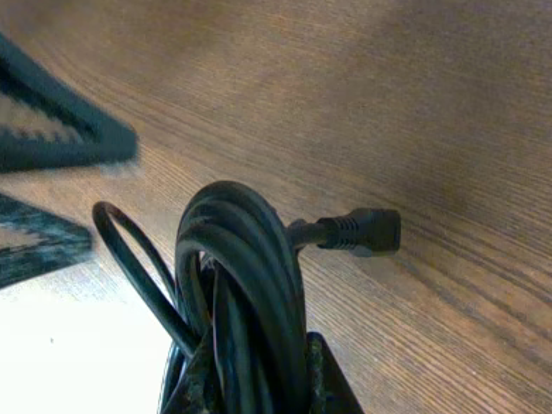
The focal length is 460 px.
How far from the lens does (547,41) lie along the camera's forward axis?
204 mm

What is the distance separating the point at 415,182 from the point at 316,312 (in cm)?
8.2

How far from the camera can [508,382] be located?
0.181m

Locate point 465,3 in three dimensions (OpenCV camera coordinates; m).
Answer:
(0.098, -0.105, 0.231)

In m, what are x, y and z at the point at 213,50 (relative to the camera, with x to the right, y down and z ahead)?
(-0.046, -0.117, 0.338)

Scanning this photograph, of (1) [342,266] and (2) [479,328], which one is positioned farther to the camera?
(1) [342,266]

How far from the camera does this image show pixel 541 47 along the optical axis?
0.671 feet

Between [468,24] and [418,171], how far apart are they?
8.0 centimetres

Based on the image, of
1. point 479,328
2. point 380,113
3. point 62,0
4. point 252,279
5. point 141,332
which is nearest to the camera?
point 252,279

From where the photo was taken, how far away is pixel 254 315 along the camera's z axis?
8.6 centimetres

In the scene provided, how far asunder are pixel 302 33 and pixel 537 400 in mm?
234

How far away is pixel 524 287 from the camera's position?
0.186 m

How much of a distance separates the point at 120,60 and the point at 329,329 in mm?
314

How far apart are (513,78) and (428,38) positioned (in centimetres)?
5.1

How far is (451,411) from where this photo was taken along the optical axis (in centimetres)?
19.0

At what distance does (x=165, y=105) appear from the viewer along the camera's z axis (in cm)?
35.4

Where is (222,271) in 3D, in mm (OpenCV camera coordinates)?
(-11, 13, 91)

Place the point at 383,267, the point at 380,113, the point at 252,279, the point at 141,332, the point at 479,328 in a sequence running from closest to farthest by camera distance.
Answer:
the point at 252,279 < the point at 479,328 < the point at 383,267 < the point at 380,113 < the point at 141,332

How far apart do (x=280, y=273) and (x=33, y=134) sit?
0.092m

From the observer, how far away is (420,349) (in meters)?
0.203

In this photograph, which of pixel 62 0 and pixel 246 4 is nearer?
pixel 246 4

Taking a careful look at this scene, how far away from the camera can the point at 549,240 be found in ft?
0.605

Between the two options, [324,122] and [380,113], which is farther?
[324,122]
